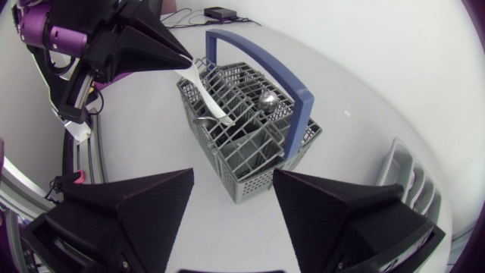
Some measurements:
Query: For a two-finger grasp, how wide is the silver spoon? In centimetres, please.
Result: 2.9
Query: I'm trying to tell which is farther from the camera, the silver spoon or the basket.
Result: silver spoon
Query: Say the depth of the blue handle. In centimetres, please.
Result: 16.7
